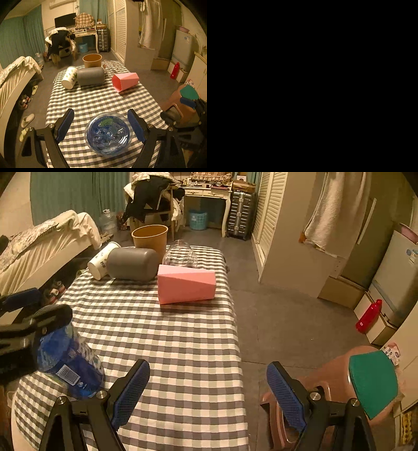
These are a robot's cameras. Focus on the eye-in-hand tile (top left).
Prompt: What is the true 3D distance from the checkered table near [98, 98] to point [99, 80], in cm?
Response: 7.0 centimetres

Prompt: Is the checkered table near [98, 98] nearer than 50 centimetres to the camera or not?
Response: yep

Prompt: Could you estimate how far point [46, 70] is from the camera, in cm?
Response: 168.4 centimetres

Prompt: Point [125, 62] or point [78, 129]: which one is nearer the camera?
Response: point [78, 129]

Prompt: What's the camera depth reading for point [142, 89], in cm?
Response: 29.7 centimetres

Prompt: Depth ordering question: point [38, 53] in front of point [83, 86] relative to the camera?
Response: nope

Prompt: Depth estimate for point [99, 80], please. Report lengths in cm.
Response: 30.5 centimetres

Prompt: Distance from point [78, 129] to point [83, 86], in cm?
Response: 18.3 centimetres

